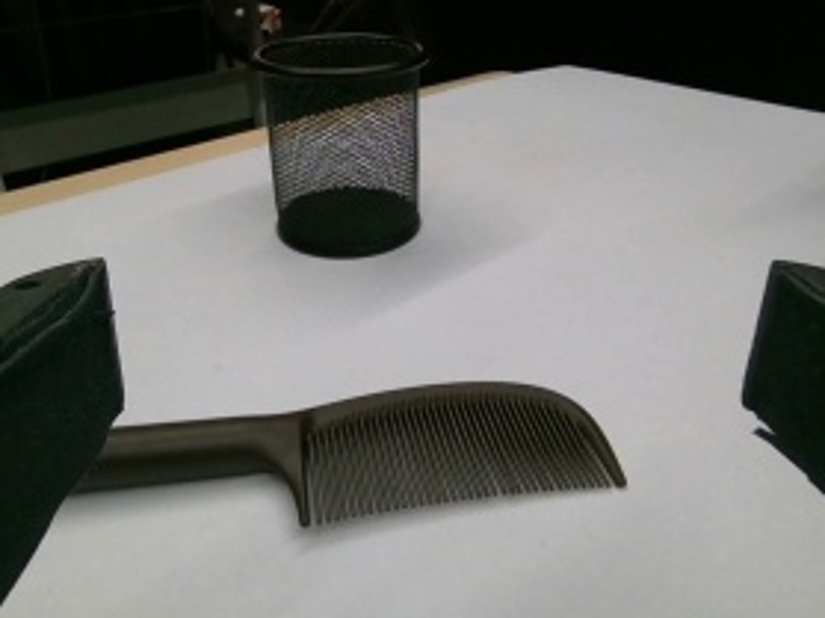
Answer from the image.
**Looking from the camera, where would a wedge on the teeth stop it from drifting sideways into the cup, left or right?**
left

**An instruction says 'move ___ from the teeth to reach the cup' in the camera's view. Which word would make it wrong, left or right?**
right

**If the picture were flipped upside down, would the cup be below the teeth?**
yes

